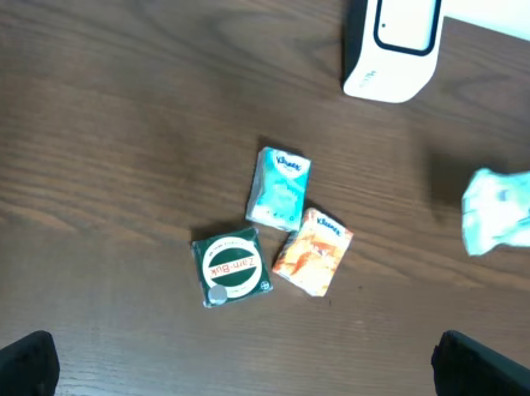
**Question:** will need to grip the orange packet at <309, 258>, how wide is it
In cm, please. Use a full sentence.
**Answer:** The true width of the orange packet at <309, 258> is 5.3 centimetres.

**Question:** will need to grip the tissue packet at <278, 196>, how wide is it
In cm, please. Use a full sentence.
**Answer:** The true width of the tissue packet at <278, 196> is 5.3 centimetres.

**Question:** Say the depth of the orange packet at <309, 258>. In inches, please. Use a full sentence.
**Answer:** Looking through the camera, the orange packet at <309, 258> is about 14.7 inches away.

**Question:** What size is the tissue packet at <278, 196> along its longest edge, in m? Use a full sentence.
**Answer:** Based on the photo, the length of the tissue packet at <278, 196> is estimated at 0.076 metres.

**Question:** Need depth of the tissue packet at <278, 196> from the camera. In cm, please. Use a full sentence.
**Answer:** In camera coordinates, the tissue packet at <278, 196> has a depth of 37.5 centimetres.

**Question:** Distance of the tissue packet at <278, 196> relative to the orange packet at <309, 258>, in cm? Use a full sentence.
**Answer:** The distance of the orange packet at <309, 258> from the tissue packet at <278, 196> is about 6.7 centimetres.

